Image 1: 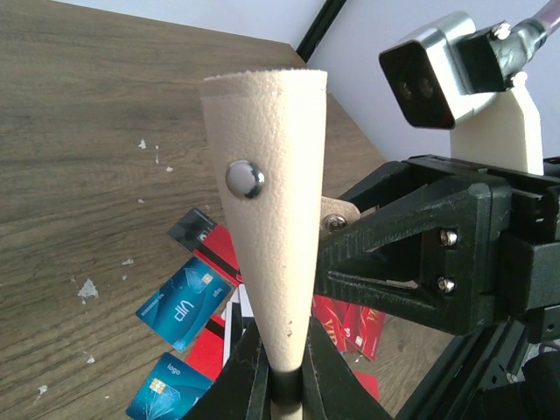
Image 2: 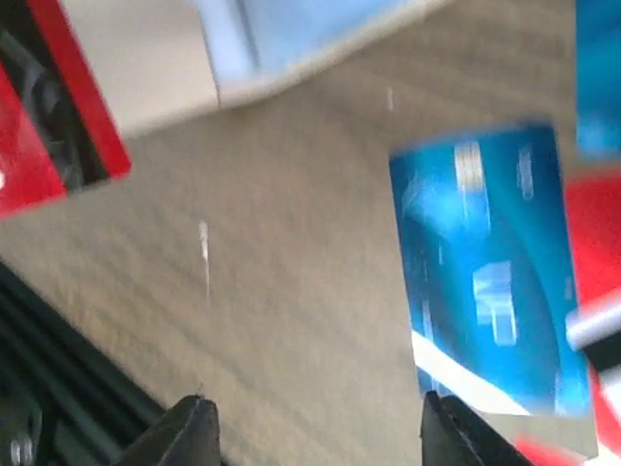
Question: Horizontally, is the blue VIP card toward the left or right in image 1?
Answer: Left.

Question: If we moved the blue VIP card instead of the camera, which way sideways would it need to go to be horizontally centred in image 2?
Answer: Left.

